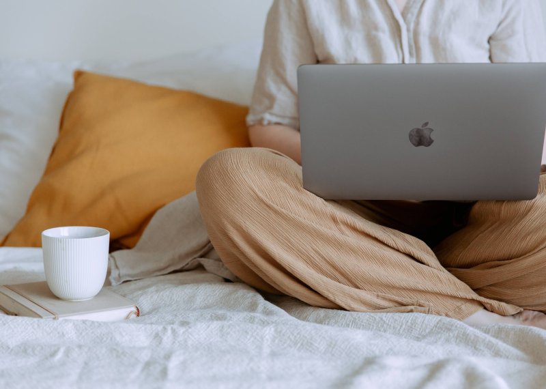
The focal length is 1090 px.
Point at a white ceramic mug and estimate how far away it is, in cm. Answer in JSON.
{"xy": [75, 261], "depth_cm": 132.4}
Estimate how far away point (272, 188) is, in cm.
138.5
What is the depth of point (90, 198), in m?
1.66
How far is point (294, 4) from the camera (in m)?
1.71
